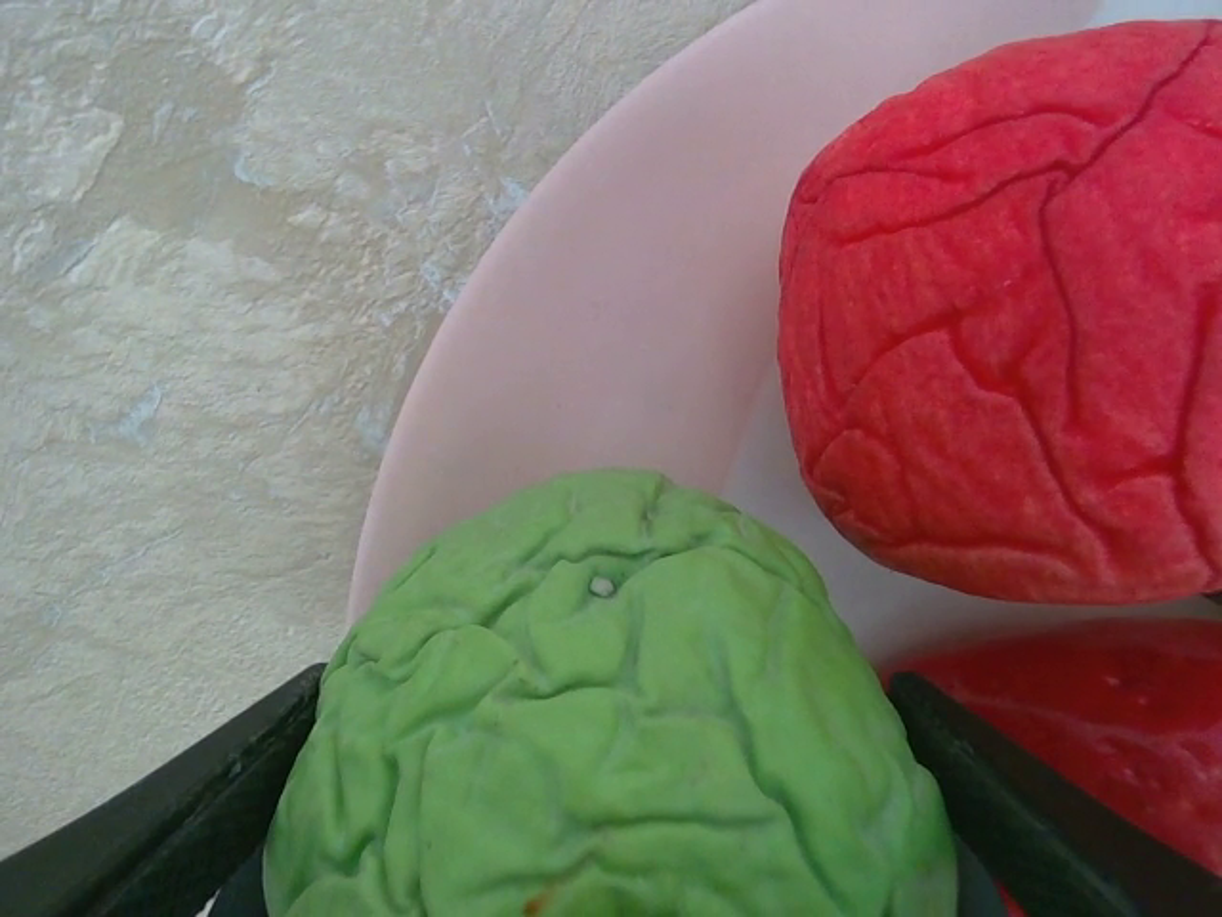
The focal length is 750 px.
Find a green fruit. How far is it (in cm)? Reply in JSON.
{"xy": [608, 705], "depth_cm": 6.5}
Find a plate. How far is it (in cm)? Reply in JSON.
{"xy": [608, 335], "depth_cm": 11.5}
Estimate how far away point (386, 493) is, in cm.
11.5
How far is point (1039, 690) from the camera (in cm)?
9.5
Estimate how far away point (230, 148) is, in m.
0.117
